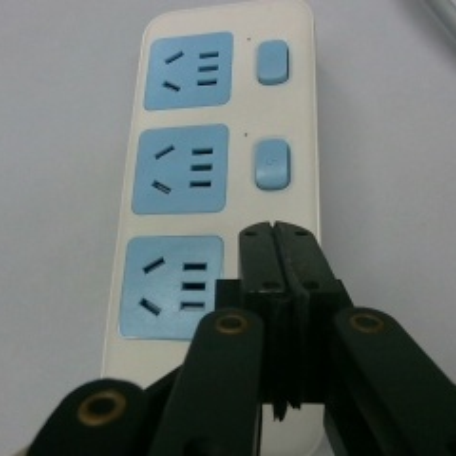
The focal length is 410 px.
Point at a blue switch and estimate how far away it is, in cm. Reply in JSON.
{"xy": [270, 147], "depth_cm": 14.2}
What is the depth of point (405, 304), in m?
0.148
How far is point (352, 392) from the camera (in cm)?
6.4
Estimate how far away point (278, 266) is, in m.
0.088
